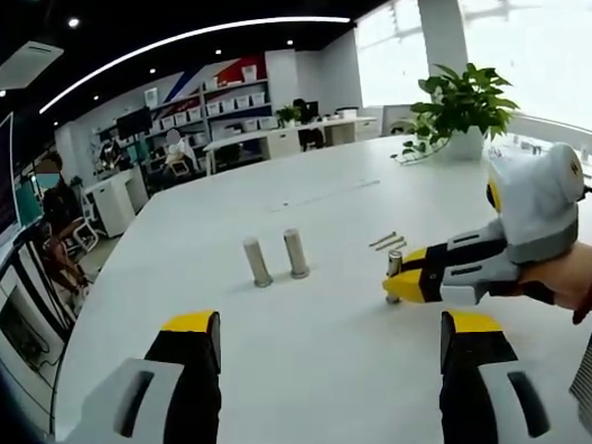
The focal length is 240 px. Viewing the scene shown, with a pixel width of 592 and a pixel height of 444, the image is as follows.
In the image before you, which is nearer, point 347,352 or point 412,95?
point 347,352

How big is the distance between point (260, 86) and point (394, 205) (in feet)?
17.009

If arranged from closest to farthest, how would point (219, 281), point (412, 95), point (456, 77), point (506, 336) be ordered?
point (506, 336) → point (219, 281) → point (456, 77) → point (412, 95)

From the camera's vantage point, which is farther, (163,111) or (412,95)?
(163,111)

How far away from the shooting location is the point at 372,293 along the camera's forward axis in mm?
255

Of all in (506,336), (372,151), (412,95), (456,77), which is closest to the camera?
(506,336)

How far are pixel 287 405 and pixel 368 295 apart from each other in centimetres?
15.2

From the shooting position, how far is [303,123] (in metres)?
3.411

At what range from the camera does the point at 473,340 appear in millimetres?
67

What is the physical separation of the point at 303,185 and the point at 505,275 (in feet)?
1.880

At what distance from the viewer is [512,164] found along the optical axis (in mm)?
104

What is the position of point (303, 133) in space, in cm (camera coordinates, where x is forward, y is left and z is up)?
(389.9, -10.4, 150.9)

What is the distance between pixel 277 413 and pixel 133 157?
3.963 metres

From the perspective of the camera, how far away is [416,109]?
0.690m

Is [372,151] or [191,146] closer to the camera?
[372,151]

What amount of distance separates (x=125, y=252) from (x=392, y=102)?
3879mm

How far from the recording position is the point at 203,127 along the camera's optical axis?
14.722 ft

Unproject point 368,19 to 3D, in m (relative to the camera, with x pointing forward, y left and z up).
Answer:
(2.924, -1.149, 3.583)

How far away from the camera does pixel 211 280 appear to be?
332 mm

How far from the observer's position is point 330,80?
4.760 m

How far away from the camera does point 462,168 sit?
58.4 cm

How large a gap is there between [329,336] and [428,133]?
743mm

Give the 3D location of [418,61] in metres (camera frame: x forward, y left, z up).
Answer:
(2.383, -1.617, 2.214)
